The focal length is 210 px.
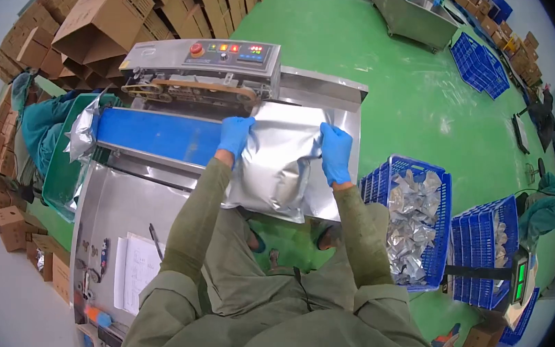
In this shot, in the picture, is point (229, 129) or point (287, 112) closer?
point (229, 129)

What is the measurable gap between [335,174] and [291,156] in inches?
4.01

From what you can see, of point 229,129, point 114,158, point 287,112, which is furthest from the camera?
point 114,158

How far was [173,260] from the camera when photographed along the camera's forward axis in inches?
12.55

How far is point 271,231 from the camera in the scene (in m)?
1.043

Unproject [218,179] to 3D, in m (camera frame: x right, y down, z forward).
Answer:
(-0.119, 0.012, 0.419)

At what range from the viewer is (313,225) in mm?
1071

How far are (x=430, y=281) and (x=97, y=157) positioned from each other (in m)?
1.611

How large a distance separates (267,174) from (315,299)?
0.397m

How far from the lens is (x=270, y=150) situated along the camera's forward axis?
1.517 ft

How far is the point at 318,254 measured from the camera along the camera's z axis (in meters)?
1.062

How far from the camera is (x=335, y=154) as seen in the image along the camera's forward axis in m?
0.438

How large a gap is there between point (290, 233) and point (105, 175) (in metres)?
0.910

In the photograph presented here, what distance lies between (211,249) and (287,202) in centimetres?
25.4

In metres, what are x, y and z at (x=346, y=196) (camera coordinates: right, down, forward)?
(0.141, 0.047, 0.418)

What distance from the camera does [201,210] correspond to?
38.2 cm

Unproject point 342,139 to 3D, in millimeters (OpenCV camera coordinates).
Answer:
(146, -76, 453)

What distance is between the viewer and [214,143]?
55.4 cm

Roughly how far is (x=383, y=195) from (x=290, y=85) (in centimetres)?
63.3

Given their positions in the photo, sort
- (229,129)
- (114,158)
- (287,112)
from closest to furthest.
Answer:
(229,129) → (287,112) → (114,158)

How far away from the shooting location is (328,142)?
44.5cm

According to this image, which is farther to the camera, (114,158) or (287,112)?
(114,158)
